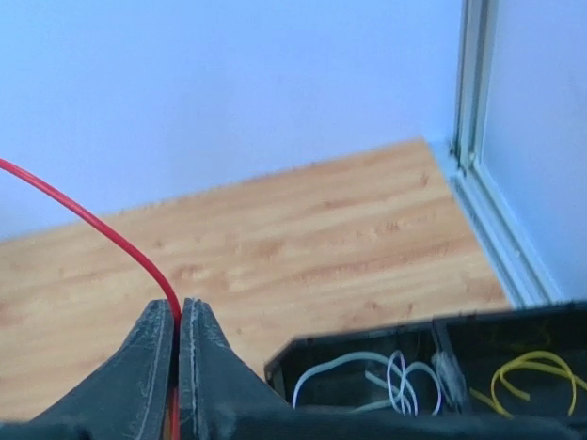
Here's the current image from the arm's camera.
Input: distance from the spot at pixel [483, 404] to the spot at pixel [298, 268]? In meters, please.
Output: 0.263 m.
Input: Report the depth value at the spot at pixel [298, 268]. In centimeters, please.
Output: 78.8 cm.
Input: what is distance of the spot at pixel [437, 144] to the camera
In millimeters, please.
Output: 927 mm.
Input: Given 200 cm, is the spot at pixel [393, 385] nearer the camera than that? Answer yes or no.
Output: Yes.
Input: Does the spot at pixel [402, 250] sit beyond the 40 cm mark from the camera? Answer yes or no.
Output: Yes.
